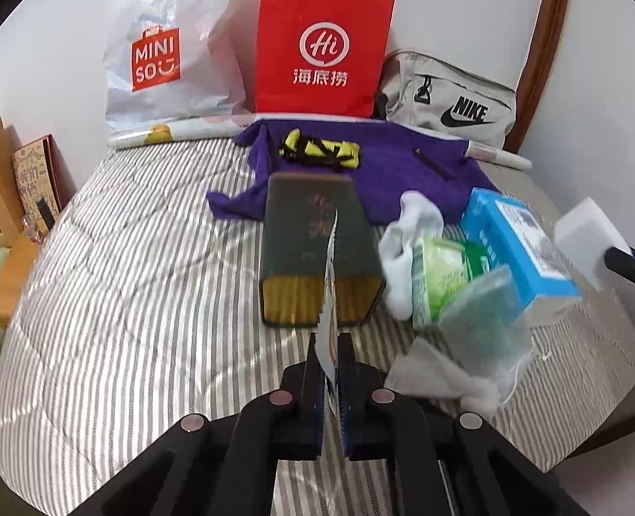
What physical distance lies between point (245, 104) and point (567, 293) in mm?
567

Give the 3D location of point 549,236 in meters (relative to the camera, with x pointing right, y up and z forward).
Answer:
(0.396, 0.043, 0.365)

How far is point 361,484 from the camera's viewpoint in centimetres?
13.5

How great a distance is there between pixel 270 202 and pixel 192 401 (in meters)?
0.155

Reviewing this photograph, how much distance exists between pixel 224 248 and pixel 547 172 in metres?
0.823

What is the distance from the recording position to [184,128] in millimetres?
380

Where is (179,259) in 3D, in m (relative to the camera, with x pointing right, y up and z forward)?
(-0.129, 0.000, 0.242)

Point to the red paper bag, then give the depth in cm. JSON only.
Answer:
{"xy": [323, 48], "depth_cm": 38.8}

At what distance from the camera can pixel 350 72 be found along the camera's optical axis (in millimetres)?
429

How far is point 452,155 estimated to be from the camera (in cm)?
41.9

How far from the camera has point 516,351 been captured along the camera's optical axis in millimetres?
207

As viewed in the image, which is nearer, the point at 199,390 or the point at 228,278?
the point at 199,390

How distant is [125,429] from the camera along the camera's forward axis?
0.441ft

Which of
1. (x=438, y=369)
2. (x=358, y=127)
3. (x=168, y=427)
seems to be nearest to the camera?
(x=168, y=427)

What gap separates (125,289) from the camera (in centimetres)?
21.1

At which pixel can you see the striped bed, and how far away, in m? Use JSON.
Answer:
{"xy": [117, 299], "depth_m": 0.203}

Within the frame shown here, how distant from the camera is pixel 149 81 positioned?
315mm

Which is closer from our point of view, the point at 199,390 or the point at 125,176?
the point at 199,390

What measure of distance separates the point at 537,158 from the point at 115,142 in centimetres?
100.1
